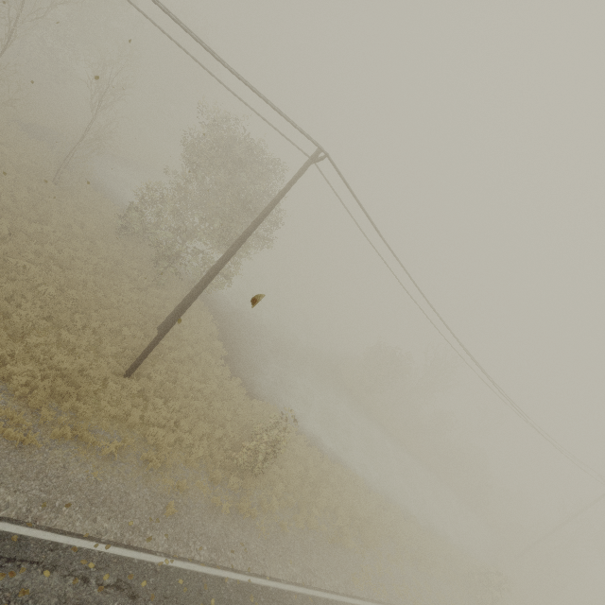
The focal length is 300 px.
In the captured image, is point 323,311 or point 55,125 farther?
point 323,311

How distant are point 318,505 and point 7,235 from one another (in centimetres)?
1983

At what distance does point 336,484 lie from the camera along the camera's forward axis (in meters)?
18.2

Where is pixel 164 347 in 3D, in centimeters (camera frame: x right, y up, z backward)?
(-716, -232, -1565)

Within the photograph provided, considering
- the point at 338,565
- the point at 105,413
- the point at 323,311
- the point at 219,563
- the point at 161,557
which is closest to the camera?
the point at 161,557

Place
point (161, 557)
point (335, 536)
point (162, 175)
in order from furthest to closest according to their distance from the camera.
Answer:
point (162, 175)
point (335, 536)
point (161, 557)

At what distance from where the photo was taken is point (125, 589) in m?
7.95

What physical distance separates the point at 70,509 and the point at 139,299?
36.8 feet

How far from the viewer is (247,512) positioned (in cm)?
1198

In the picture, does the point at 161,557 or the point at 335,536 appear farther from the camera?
the point at 335,536

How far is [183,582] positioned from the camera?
9000 mm

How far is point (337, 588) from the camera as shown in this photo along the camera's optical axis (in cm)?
1293

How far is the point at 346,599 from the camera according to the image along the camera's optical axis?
1270 cm

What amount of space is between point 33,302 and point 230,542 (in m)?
12.3

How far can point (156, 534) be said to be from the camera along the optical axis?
9562 millimetres

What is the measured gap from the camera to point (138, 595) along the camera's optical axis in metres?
8.05

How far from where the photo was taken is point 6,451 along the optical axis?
8.41 metres

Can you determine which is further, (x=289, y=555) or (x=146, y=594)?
(x=289, y=555)

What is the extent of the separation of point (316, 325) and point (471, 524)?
27.3 m
